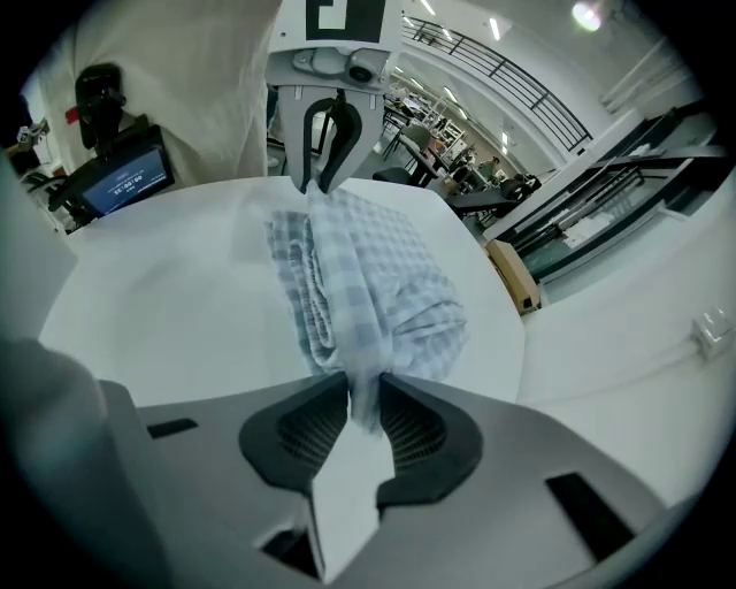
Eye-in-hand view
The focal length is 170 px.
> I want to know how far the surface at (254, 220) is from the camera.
0.174 m
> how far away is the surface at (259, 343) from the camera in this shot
0.129 m
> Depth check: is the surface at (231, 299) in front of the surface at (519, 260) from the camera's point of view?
Yes
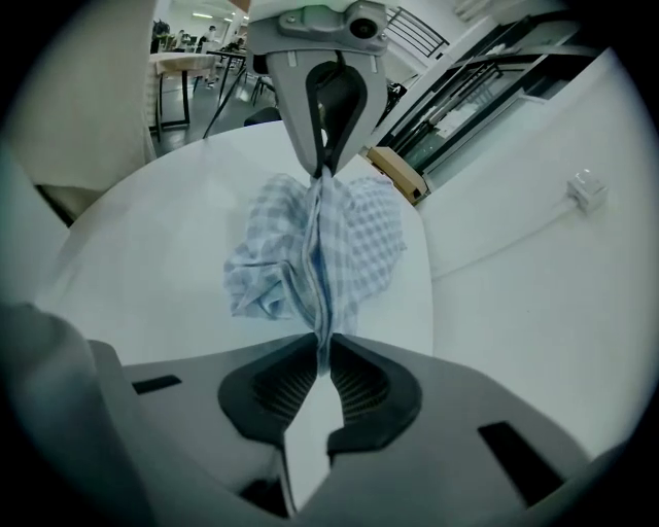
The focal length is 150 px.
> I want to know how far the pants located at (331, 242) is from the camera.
0.121 m
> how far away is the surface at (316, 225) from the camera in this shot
0.122 m
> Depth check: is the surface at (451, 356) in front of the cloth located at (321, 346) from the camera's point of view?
No
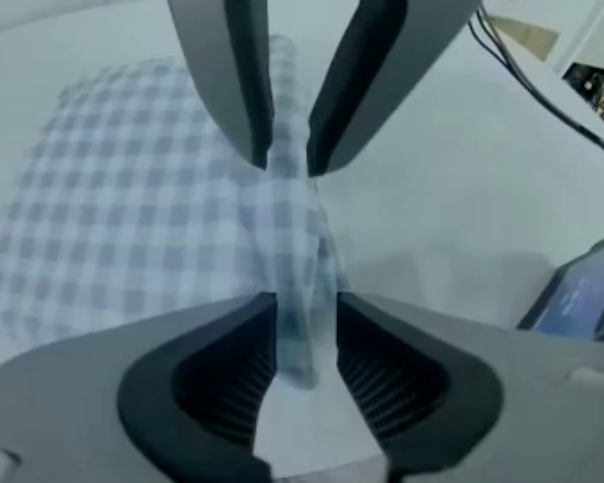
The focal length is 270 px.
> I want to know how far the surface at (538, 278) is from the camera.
0.175 m
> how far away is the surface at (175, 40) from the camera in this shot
0.264 m
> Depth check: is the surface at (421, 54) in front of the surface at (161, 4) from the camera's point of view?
Yes
